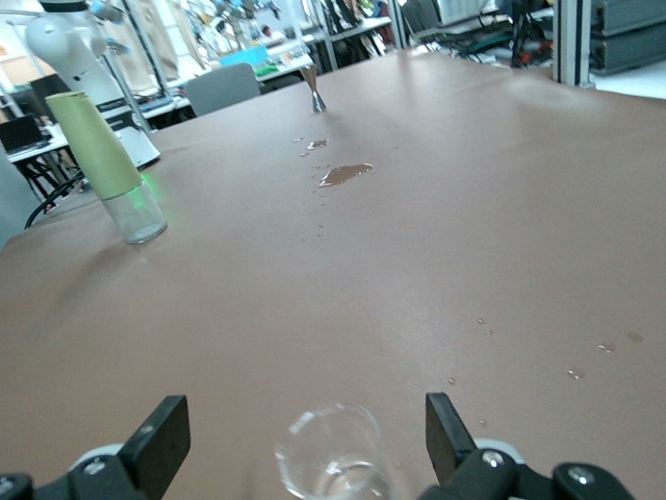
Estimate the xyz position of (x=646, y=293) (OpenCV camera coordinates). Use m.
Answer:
(0.222, 0.030, 0.284)

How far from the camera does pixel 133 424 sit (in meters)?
0.316

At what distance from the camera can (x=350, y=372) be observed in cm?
30.1

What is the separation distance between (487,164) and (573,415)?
1.236ft

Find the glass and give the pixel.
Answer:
(335, 465)

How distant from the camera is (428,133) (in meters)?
0.705

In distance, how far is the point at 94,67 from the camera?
99.5 centimetres

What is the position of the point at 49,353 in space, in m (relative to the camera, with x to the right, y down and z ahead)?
(-0.317, 0.113, 0.441)

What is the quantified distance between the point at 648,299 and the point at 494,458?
0.828 feet

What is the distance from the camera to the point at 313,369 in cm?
31.4

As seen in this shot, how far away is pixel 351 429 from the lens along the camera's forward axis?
260 mm

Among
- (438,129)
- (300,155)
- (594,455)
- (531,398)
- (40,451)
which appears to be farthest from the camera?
(300,155)

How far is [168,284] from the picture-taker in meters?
0.501

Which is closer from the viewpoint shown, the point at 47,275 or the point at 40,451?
the point at 40,451

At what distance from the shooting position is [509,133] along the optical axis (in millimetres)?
601

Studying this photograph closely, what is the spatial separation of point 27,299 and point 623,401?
0.714m

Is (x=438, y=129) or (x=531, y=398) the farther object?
(x=438, y=129)

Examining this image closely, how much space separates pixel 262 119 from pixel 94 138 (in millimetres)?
747
